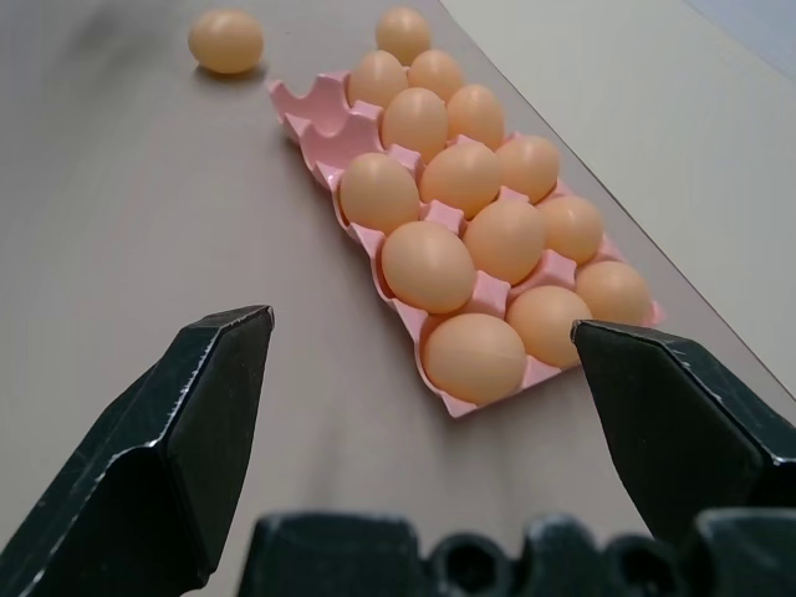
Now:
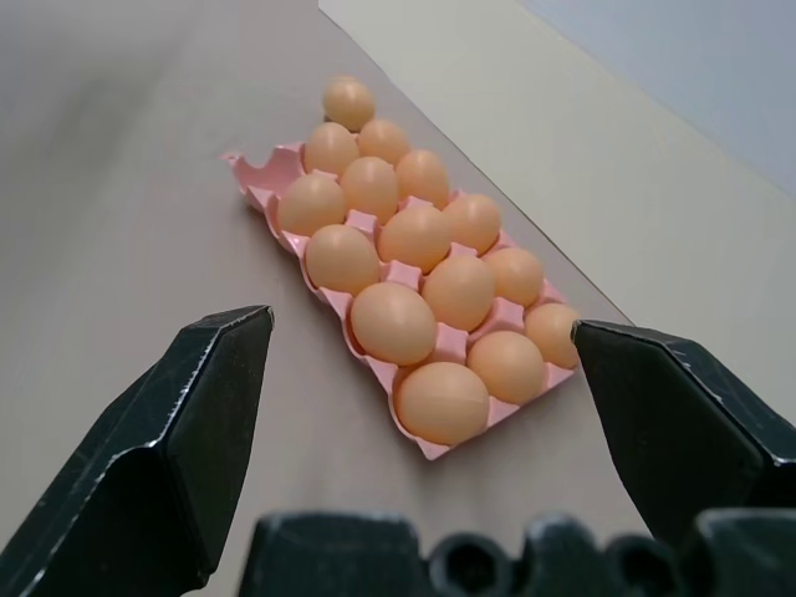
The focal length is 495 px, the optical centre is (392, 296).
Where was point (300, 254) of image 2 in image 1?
[333, 188]
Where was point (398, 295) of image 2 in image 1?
[435, 236]
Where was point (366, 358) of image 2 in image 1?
[393, 302]
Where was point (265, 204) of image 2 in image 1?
[301, 133]
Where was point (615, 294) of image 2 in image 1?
[683, 259]
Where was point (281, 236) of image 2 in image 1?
[315, 168]
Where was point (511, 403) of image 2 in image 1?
[552, 365]
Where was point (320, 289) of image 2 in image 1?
[351, 225]
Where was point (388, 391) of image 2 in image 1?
[415, 339]
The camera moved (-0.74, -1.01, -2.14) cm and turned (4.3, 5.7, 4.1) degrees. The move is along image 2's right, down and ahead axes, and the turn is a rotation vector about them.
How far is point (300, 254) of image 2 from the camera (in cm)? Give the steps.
Same point in image 1: (333, 188)
Lens distortion: small
Without the rotation = (333, 188) rotated by (-4.3, -5.7, -4.1) degrees = (277, 231)
Shift in x = 277 - 300 = -23 px
Pixels from centre = 277 - 392 = -115 px
Depth = (focal length × move right - pixels from centre × move ahead) / shift = (495 × (-0.74) - (-115) × (-2.14)) / (-23) = (-366.3 - 246.1) / (-23) = -612.4 / (-23) = 26.6 cm
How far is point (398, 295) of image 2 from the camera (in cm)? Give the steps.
Same point in image 1: (435, 236)
Lens distortion: small
Without the rotation = (435, 236) rotated by (-4.3, -5.7, -4.1) degrees = (383, 272)
Shift in y = 272 - 295 = -23 px
Pixels from centre = 272 - 296 = -24 px
Depth = (focal length × move down - pixels from centre × move ahead) / shift = (495 × (-1.01) - (-24) × (-2.14)) / (-23) = (-499.95 - 51.36) / (-23) = -551.31 / (-23) = 24.0 cm
